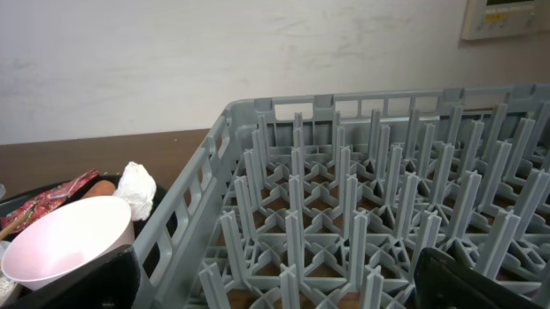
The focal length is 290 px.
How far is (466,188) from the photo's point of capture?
10.54 inches

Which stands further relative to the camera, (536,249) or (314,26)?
(314,26)

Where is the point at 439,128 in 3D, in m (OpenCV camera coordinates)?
(0.257, -0.040, 0.448)

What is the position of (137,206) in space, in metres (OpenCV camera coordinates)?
(-0.184, 0.070, 0.381)

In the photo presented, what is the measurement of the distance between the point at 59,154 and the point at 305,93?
0.534 metres

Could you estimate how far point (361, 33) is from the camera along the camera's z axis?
550 millimetres

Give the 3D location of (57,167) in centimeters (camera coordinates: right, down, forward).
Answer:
(-42.1, 2.6, 54.6)

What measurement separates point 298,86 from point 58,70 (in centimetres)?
49.7

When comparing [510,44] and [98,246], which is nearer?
[98,246]

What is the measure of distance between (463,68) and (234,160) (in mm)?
499

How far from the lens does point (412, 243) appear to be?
287mm

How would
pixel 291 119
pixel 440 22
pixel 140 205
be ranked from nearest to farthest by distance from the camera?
pixel 140 205 → pixel 291 119 → pixel 440 22

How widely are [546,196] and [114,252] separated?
442mm

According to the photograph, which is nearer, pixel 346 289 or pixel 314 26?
pixel 346 289

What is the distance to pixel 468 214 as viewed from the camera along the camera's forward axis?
280mm

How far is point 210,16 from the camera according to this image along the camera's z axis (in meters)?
0.538

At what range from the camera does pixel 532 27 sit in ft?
1.775

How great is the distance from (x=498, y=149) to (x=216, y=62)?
482mm

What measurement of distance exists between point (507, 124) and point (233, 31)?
48.8 centimetres

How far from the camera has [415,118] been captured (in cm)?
43.0

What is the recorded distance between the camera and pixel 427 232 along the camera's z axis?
23.6cm

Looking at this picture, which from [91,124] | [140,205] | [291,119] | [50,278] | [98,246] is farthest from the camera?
[91,124]

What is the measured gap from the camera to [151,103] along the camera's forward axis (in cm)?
61.9
